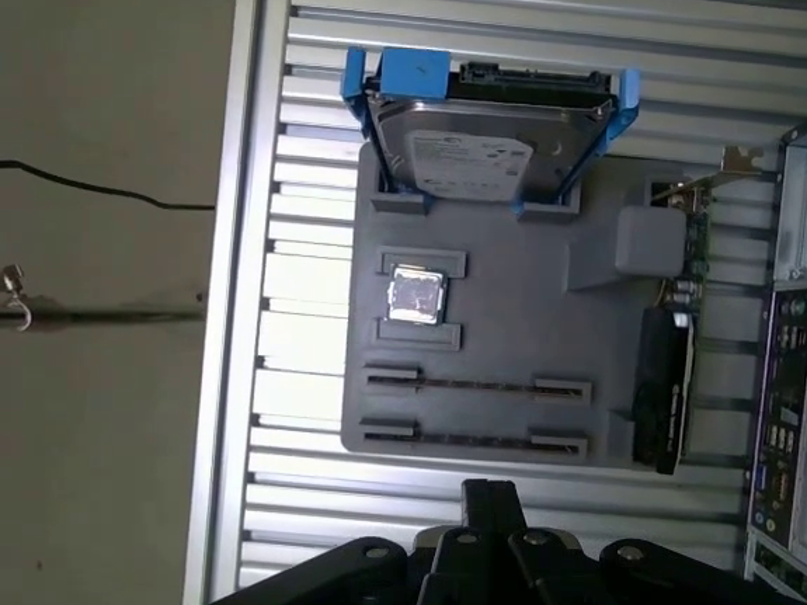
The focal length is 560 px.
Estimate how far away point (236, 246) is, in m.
0.374
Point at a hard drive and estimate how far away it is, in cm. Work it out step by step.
Location: (482, 132)
Edge pixels: (356, 116), (609, 142)
Span in pixels = √((609 − 356)² + (142 − 116)²) = 254 px
True span ≈ 11.1 cm
Depth = focal length × true span / span in pixels = 560 × 11.1 / 254 = 24.5 cm
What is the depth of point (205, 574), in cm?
38.1
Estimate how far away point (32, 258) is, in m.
1.177
